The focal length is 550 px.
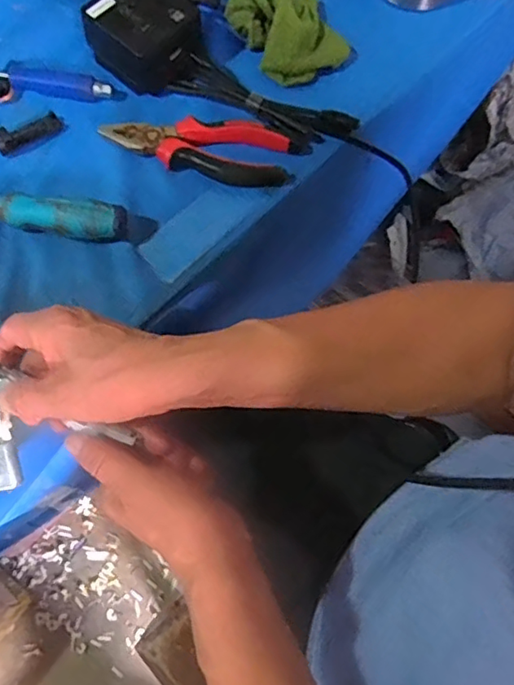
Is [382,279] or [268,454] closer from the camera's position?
[268,454]

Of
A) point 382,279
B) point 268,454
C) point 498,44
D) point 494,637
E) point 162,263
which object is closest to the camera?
point 494,637

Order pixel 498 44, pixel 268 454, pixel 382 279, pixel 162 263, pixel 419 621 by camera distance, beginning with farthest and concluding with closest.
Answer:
pixel 382 279 → pixel 498 44 → pixel 268 454 → pixel 162 263 → pixel 419 621

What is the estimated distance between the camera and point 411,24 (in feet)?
1.801

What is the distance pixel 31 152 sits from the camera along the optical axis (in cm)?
45.4

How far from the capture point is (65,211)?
1.328ft

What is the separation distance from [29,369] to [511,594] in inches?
12.37

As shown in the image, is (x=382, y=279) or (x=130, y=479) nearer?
(x=130, y=479)

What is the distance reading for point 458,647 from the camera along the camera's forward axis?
0.319 m

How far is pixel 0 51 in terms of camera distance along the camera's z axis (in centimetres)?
48.8

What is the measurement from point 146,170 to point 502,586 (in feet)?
1.265

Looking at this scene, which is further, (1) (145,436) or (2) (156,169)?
(2) (156,169)

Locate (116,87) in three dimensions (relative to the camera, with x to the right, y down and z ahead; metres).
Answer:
(-0.125, -0.224, 0.480)

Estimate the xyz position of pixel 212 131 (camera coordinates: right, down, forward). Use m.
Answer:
(-0.038, -0.176, 0.461)

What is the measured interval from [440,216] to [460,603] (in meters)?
0.787

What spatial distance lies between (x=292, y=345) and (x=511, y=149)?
781 millimetres

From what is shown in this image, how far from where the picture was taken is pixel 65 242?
42.8cm

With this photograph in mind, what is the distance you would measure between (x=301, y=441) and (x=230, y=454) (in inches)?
2.48

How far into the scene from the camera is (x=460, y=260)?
1.017m

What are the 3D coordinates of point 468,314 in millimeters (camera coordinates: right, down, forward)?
(124, -16, 337)

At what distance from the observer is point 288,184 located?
46.3 cm

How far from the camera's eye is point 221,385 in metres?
0.326

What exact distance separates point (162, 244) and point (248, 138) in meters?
0.121
